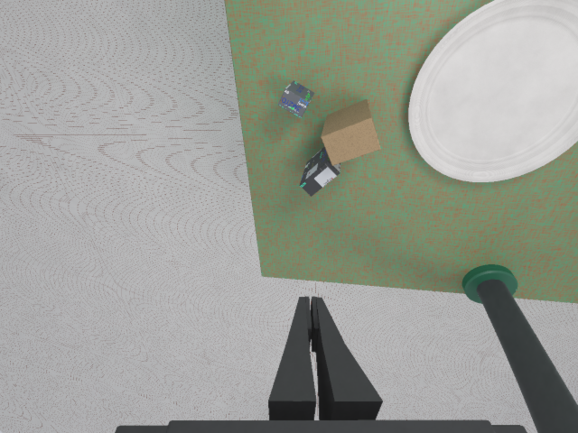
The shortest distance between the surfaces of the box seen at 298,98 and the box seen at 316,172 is 2.6 inches.
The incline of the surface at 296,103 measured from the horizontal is 0 degrees.
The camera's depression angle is 56 degrees.
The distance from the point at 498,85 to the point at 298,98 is 10.8 inches.
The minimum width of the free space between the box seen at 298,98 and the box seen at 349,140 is 1.3 inches.
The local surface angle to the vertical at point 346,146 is 90 degrees.
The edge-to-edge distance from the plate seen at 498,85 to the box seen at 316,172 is 4.2 inches.
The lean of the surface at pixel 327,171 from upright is 90 degrees.
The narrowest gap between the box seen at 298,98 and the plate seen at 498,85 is 5.4 inches.
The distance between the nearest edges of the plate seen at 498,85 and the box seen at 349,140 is 1.9 inches.
